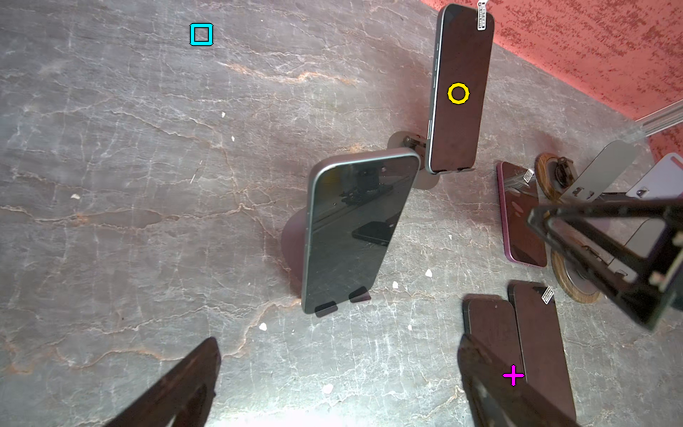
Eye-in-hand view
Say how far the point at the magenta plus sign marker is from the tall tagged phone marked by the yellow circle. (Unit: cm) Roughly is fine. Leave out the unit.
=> 25
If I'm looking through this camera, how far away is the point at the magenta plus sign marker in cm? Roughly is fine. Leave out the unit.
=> 7
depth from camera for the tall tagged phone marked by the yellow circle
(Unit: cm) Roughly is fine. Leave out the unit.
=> 25
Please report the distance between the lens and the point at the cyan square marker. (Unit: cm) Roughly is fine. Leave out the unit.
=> 29
